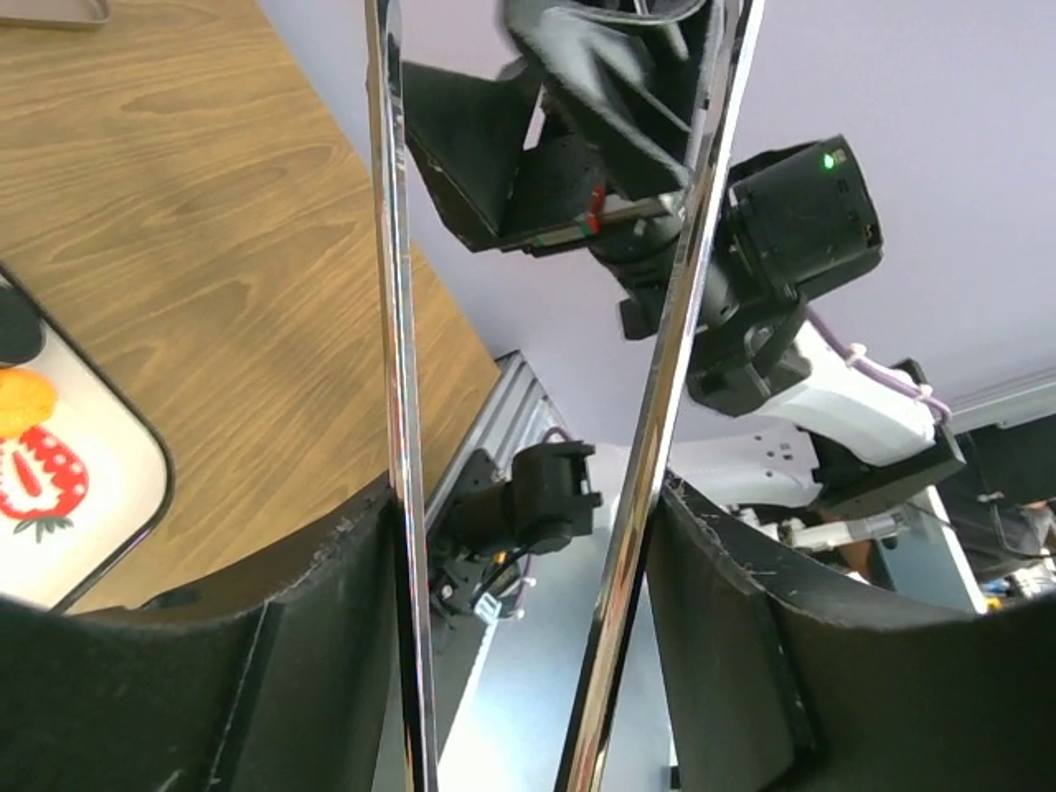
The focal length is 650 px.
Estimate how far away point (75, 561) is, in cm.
33.4
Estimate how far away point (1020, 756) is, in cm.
3.8
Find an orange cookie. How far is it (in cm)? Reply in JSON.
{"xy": [27, 395], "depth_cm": 33.1}
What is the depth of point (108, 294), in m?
0.41
